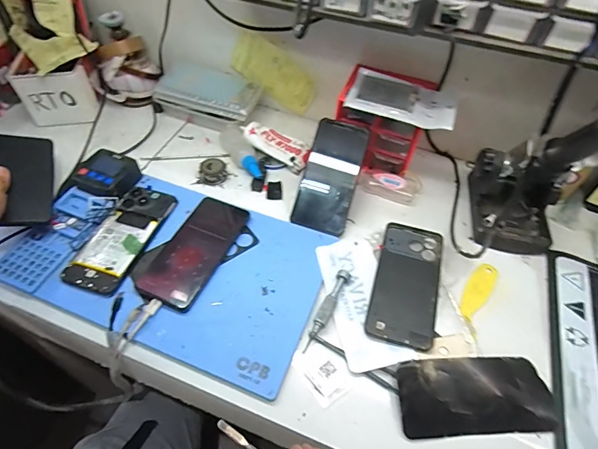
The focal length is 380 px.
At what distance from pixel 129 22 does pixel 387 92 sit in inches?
17.92

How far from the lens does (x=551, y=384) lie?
1.355 feet

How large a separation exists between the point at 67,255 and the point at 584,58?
625 millimetres

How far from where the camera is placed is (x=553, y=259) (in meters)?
0.51

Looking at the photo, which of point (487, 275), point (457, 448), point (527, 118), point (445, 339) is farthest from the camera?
point (527, 118)

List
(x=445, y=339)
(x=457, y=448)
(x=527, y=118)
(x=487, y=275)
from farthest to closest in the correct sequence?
(x=527, y=118) > (x=487, y=275) > (x=445, y=339) > (x=457, y=448)

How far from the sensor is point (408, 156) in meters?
0.56

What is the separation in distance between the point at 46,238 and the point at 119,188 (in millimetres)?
109

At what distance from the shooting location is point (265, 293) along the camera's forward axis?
18.07 inches

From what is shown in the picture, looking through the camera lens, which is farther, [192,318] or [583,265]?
[583,265]

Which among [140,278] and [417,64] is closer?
[140,278]

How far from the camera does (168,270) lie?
46.3 cm

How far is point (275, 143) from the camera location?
2.021 feet

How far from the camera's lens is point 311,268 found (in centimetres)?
48.3

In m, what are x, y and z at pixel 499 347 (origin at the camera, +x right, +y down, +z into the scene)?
(0.232, 0.143, 0.439)

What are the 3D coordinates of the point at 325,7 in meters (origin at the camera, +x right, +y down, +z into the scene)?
(0.029, -0.242, 0.421)

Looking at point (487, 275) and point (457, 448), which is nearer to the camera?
point (457, 448)

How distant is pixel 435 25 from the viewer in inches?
15.85

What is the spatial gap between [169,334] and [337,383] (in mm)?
194

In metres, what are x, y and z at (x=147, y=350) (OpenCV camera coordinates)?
(-0.167, 0.139, 0.415)

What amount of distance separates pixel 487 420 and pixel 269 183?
1.330 ft

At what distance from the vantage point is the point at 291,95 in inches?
25.97

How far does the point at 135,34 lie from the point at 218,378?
595mm
